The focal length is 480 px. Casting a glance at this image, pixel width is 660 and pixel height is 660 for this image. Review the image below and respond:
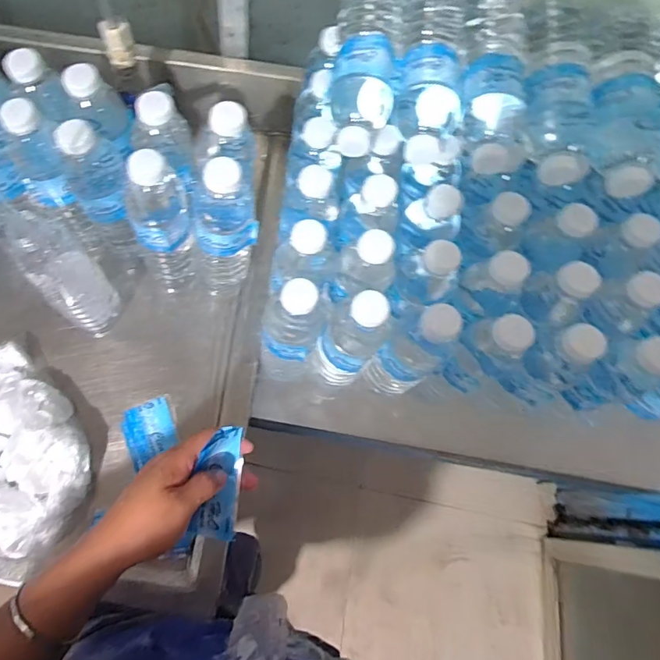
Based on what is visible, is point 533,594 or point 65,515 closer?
point 65,515

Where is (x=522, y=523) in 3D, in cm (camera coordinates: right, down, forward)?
(50.1, 52.0, 141.7)

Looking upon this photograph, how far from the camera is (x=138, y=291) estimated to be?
1.882 feet

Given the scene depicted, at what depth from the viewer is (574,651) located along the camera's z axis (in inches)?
52.06

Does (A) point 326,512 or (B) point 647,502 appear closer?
(B) point 647,502

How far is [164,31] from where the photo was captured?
2.003 feet

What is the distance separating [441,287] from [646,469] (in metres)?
0.342

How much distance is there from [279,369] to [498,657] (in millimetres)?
1171

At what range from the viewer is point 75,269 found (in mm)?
470

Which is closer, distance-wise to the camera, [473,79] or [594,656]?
[473,79]

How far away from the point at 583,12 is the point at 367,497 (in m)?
1.135

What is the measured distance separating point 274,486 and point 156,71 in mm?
1059

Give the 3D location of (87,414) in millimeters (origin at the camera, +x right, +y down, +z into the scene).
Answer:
(-278, 97, 516)

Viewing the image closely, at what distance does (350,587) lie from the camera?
1.296m

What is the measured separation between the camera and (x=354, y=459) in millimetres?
1344

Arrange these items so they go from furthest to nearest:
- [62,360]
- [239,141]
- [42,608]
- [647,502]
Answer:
1. [647,502]
2. [62,360]
3. [239,141]
4. [42,608]

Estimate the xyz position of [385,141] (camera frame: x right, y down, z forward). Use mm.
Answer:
(51, -187, 485)

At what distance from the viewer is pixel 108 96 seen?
1.478 feet

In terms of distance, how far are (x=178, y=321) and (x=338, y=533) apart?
0.945 meters

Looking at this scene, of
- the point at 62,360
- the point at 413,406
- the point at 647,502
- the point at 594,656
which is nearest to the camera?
the point at 62,360

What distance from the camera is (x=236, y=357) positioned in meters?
0.561

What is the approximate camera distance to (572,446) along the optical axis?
62.8cm

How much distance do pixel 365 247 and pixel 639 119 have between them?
28.2cm
